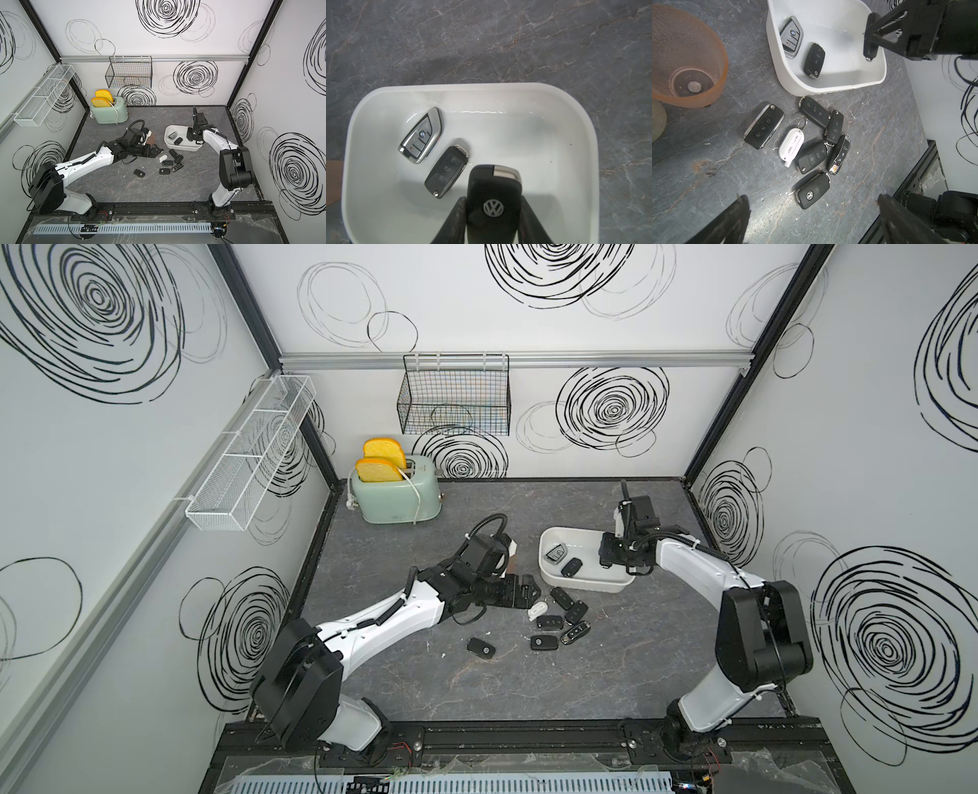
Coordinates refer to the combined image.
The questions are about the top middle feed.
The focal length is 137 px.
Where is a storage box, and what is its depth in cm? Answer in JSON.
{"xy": [469, 87], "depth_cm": 12.6}
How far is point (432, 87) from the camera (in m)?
0.14
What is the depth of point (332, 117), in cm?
24.6
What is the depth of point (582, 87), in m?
0.17
